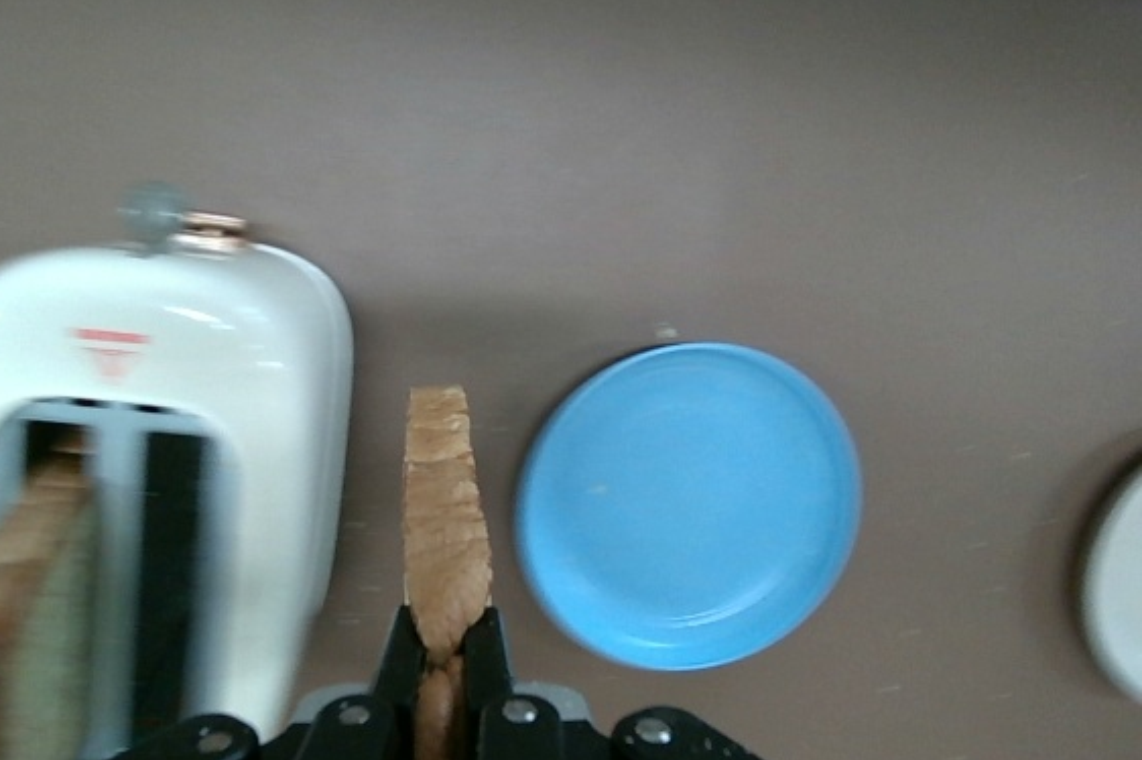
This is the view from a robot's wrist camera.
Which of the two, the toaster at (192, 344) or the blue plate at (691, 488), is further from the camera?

the blue plate

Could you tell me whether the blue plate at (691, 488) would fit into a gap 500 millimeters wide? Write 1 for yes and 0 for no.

1

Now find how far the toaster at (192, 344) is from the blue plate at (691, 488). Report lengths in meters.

0.307 meters

